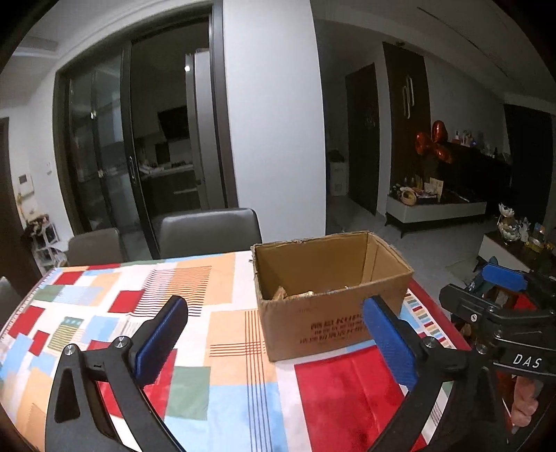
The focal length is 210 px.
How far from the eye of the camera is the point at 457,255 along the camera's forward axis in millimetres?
1661

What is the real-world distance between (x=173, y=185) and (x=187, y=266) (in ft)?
9.87

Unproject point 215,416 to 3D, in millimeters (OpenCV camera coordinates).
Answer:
(-90, 268, 226)

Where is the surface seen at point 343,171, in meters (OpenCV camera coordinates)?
(1.140, -1.090, 3.359)

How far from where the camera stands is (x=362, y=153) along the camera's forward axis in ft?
9.21

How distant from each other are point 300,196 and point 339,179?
2.30 meters

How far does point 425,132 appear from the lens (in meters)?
1.92

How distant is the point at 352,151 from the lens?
308.8 cm

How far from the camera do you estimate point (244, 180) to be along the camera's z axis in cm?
133.3

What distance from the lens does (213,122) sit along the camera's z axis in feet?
4.04

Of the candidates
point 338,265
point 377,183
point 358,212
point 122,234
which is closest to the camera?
point 338,265

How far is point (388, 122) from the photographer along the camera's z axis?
1981mm

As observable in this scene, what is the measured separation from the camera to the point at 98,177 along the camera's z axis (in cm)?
123.5

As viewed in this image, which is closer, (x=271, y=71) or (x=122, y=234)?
(x=271, y=71)

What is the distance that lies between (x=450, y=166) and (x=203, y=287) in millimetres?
3156

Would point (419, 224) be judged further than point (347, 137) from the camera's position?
No

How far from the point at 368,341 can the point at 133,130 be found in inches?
69.14

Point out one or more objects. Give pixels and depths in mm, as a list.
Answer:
- open brown corrugated cardboard box [334, 299]: 260 mm
